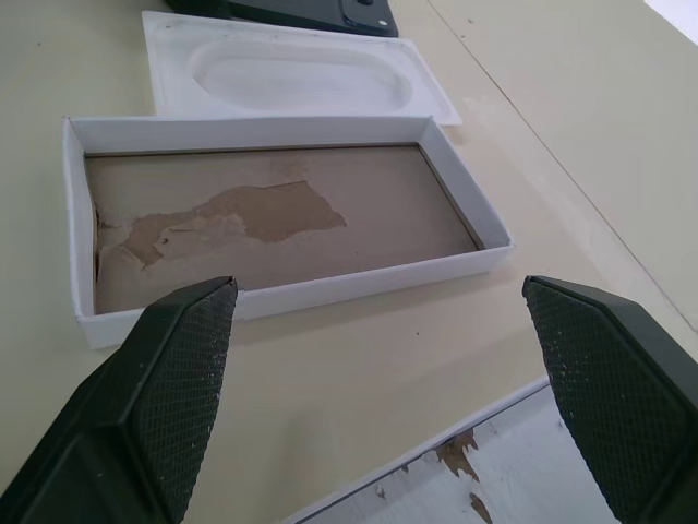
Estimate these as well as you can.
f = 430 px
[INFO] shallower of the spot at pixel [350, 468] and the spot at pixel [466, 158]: The spot at pixel [350, 468]
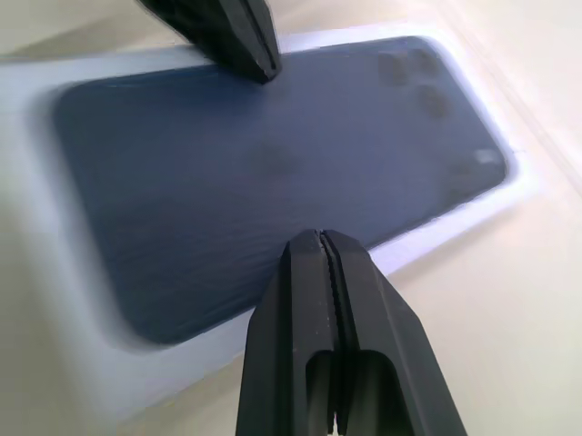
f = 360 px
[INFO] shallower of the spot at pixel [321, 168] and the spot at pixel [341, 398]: The spot at pixel [341, 398]
